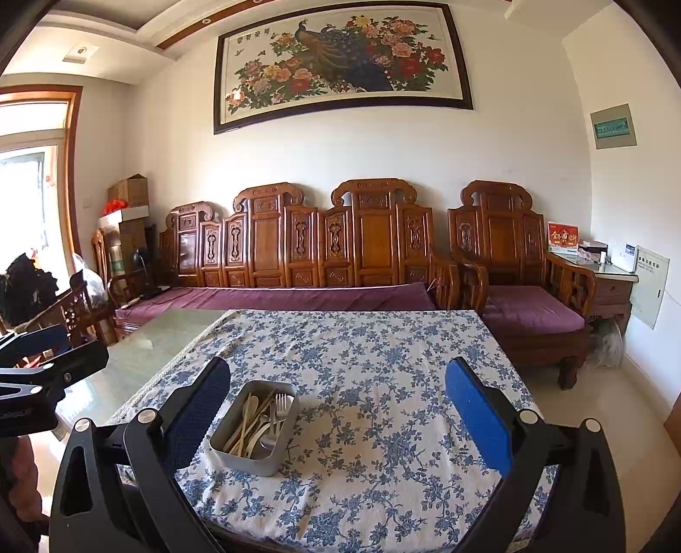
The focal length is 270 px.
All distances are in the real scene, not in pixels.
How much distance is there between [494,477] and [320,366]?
498 mm

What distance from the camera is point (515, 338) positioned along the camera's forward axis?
0.95 metres

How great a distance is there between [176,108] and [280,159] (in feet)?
3.90

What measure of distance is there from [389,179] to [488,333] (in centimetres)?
111.7

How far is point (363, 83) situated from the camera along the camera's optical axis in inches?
54.95

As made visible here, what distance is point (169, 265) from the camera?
1870 mm

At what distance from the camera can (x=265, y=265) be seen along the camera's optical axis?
5.648 feet

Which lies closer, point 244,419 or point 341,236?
point 244,419

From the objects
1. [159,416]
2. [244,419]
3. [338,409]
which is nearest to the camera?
[159,416]

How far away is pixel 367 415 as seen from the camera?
1.600 ft

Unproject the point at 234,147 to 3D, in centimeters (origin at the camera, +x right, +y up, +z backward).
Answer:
(-76.6, 94.2, -165.9)

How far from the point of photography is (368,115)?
4.843 ft

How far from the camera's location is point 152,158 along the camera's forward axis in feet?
5.79

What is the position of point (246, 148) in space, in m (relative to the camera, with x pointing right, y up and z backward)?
(-0.664, 0.915, -1.651)

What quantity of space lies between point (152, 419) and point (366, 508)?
1.272 ft

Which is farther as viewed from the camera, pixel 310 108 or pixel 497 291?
pixel 310 108

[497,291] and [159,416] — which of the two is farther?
[497,291]

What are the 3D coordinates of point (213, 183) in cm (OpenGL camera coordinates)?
(-95.3, 70.9, -175.7)

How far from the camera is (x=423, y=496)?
0.29 m

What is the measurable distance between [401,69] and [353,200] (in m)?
0.99

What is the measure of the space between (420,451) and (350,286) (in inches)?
50.32

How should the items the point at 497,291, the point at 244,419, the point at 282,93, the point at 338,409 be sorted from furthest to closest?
the point at 282,93 > the point at 497,291 > the point at 338,409 > the point at 244,419

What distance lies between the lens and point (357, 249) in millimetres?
1612
